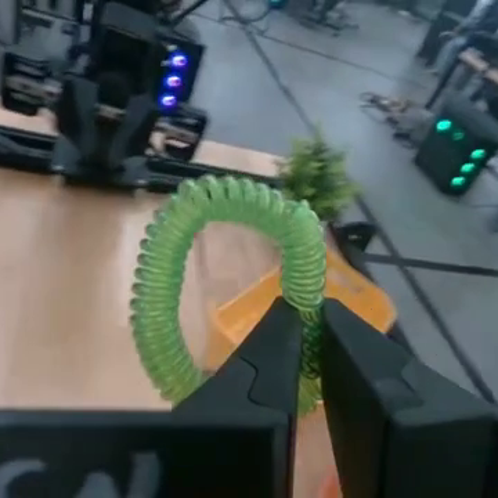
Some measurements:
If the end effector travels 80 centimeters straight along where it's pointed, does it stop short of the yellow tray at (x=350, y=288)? no
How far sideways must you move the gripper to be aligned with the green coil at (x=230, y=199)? Just about 1.8 centimeters left.
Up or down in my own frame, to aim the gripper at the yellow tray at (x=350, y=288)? Shift down.
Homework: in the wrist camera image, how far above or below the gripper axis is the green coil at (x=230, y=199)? Estimate: 2.9 centimeters up.
